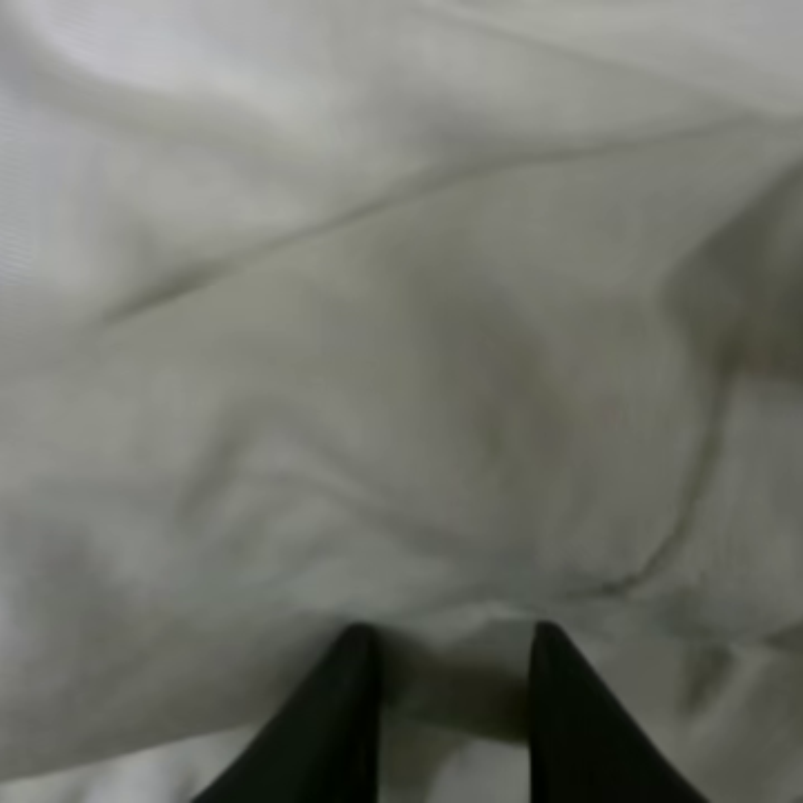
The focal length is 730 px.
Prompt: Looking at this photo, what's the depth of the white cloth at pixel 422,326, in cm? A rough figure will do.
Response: 9 centimetres

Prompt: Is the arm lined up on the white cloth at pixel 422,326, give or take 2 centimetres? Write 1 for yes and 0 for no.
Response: 0

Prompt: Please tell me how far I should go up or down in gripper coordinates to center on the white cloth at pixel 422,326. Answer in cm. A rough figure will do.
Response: 4 centimetres up

